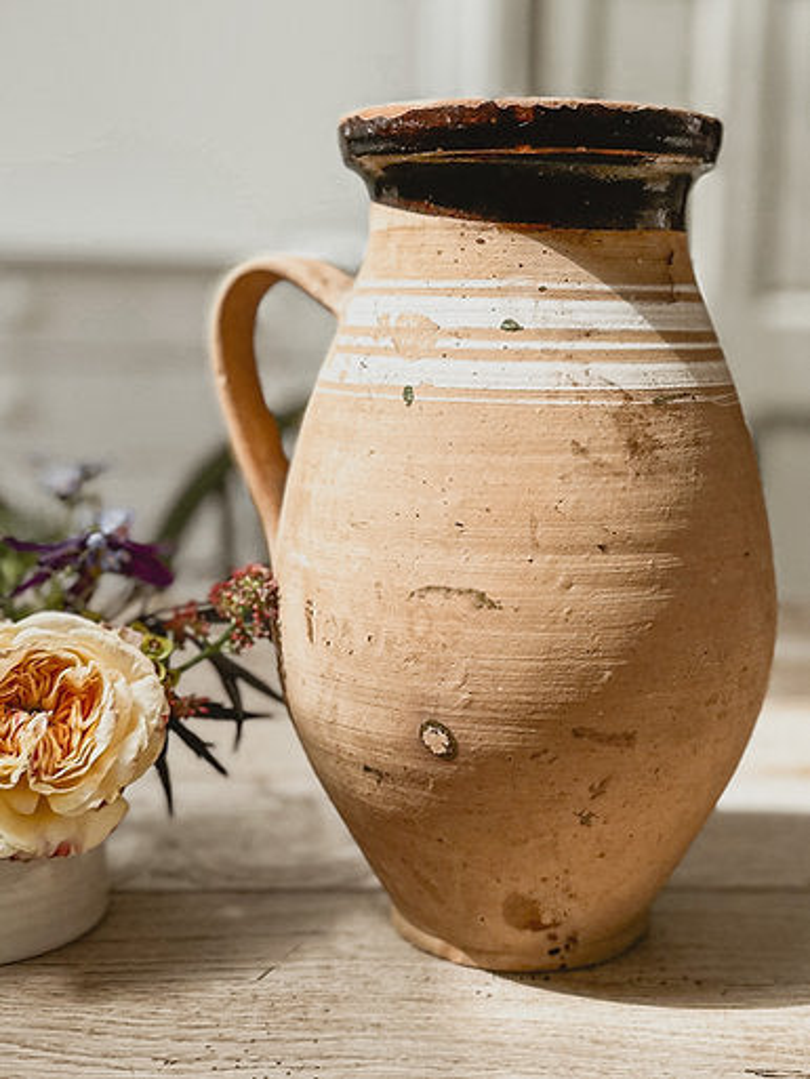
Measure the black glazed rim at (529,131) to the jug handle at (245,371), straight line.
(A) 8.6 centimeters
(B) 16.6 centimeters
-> (B)
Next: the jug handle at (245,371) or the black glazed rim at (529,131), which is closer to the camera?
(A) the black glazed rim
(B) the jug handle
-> (A)
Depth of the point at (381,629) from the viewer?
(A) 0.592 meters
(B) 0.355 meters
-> (A)
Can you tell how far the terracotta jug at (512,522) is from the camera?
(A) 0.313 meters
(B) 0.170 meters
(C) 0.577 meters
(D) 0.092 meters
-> (C)
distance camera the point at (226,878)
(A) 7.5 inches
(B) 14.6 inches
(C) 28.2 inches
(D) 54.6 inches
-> (C)
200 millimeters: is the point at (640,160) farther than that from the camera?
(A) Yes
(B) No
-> (A)
